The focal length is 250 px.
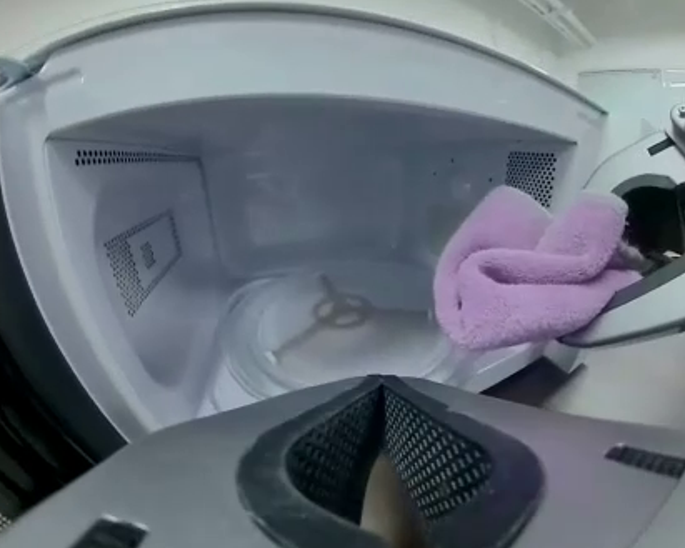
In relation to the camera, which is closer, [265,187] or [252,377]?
[252,377]

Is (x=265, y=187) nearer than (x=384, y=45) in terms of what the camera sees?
No

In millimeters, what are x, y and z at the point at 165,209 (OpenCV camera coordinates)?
(-183, -63, 232)

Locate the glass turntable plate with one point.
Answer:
[284,343]

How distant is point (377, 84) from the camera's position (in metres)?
0.079

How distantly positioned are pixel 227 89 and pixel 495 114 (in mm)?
116

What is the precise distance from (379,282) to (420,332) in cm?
11.5

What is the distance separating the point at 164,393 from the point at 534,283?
0.684 ft

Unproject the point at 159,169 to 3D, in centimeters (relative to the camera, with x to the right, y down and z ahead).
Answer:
(-15.8, -8.5, 18.4)

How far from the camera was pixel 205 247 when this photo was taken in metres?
0.307

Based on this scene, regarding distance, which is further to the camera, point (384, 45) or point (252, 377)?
point (252, 377)

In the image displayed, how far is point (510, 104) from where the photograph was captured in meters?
0.093

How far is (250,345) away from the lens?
23.5 cm

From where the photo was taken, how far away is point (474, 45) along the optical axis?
0.076 metres

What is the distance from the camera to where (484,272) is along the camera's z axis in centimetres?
9.3

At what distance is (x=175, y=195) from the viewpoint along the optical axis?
0.244m

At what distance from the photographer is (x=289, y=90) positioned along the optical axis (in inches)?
2.92
